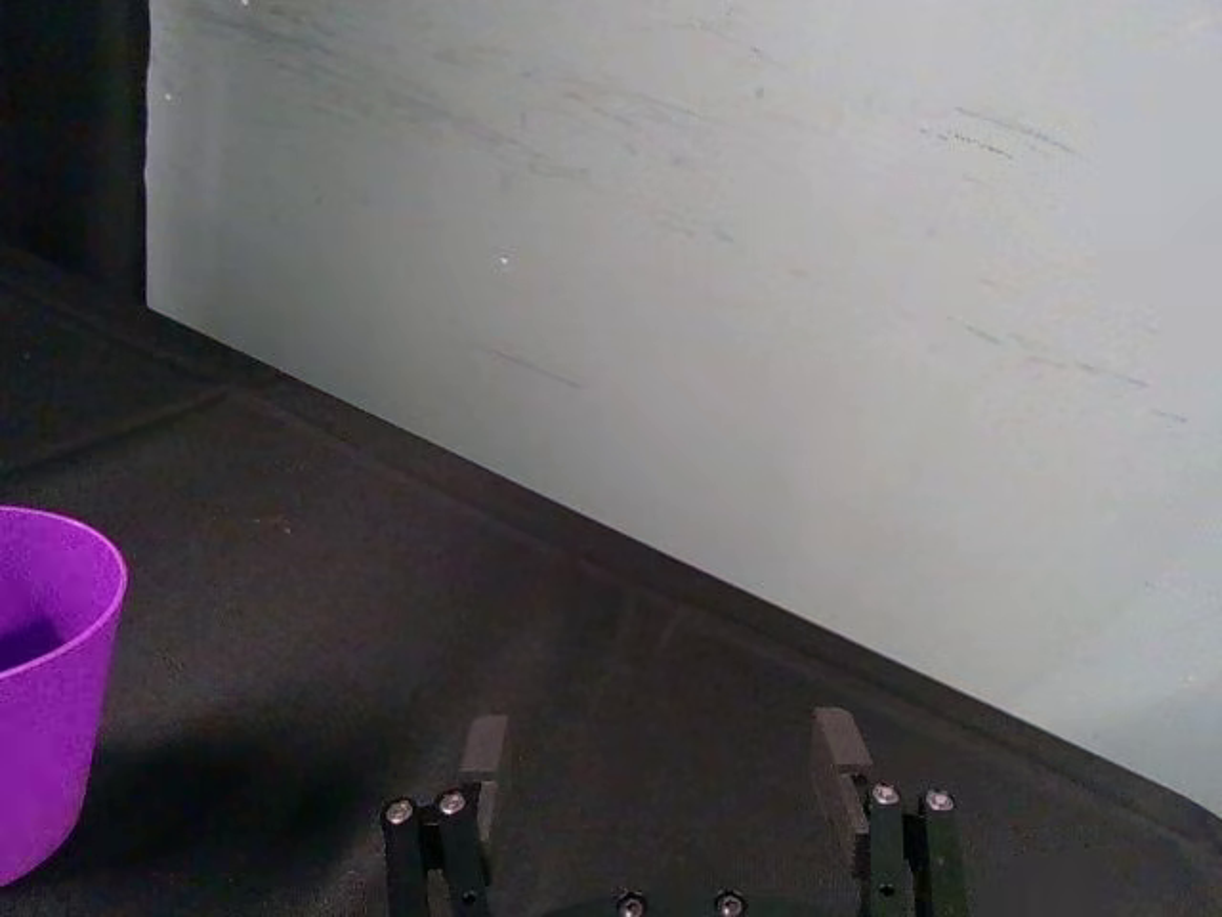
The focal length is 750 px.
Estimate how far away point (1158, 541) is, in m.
0.624
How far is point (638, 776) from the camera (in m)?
0.291
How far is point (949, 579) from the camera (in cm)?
69.1
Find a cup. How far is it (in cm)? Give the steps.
Pixel: (62, 572)
Opposite edges: (63, 518), (63, 839)
Size in pixels = 839 - 518 = 321 px
True size: about 9.0 cm
Depth = focal length * true size / size in pixels = 750 * 9.0 / 321 = 21.0 cm
